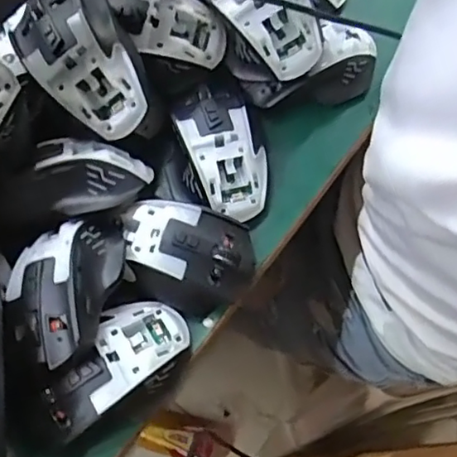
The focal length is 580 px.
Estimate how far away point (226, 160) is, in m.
0.411
